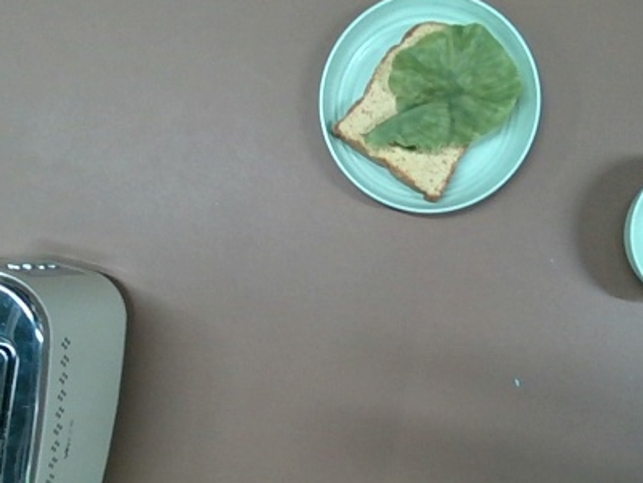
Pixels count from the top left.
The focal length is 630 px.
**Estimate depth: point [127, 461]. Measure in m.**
About 0.60 meters

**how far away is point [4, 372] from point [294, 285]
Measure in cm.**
About 27 centimeters

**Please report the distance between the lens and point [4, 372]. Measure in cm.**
About 43 centimeters

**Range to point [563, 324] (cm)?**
About 59 centimeters

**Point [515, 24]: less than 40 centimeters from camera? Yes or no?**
No

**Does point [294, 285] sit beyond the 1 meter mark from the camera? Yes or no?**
No

